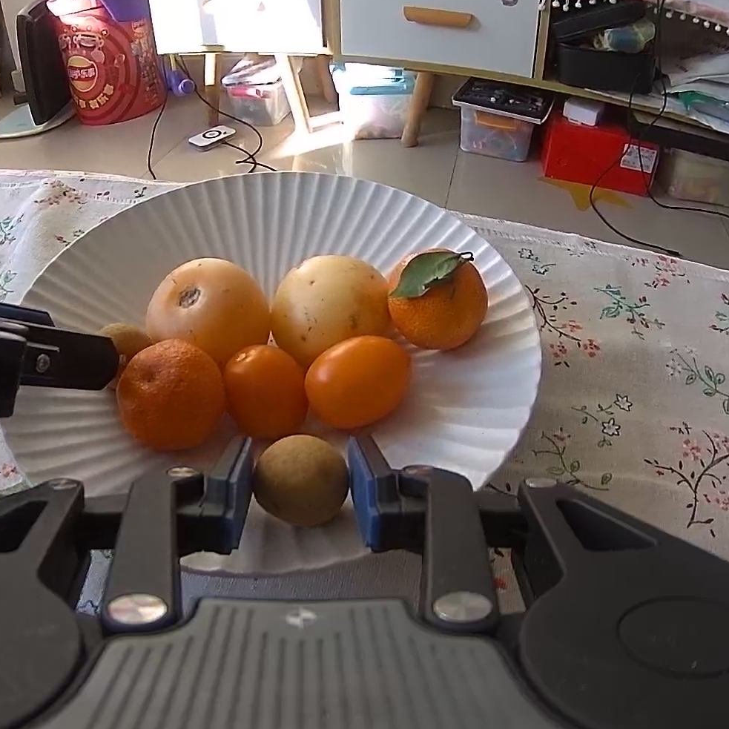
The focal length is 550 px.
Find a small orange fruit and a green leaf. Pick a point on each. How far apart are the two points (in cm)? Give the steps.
Small orange fruit: pixel (169, 387), depth ≈ 17.3 cm
Green leaf: pixel (437, 267), depth ≈ 19.0 cm
Offset in the image plane ≈ 9.9 cm
Depth offset = 19.0 − 17.3 = 1.7 cm
Total distance = √(offset in the image plane² + depth offset²) = √(9.9² + 1.7²) = 10.0 cm
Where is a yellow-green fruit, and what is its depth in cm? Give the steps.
Position in the image: (301, 474)
Opposite edges: (281, 520), (321, 440)
Span in the image = √((321 − 281)² + (520 − 440)²) = 89 px
Real span ≈ 2.4 cm
Distance from the camera = focal length × real span ÷ span in the image = 550 × 2.4 ÷ 89 = 14.8 cm
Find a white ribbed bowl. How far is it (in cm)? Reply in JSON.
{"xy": [461, 417], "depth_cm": 17.8}
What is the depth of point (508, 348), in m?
0.193
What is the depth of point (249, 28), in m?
0.975
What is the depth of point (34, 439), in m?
0.169
